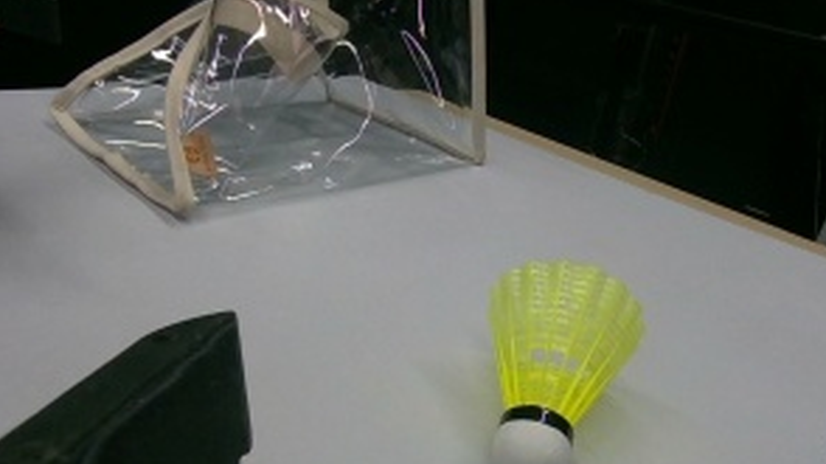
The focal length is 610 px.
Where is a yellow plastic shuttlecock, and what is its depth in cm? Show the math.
Location: (568, 321)
Edge pixels: (565, 262), (568, 462)
Size in the image = √((568 - 565)² + (462 - 262)²) = 200 px
Actual size ≈ 7.4 cm
Distance = focal length × actual size / size in the image = 610 × 7.4 / 200 = 22.6 cm
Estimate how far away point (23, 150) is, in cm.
39.8
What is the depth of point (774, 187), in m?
1.83
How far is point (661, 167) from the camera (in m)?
2.06
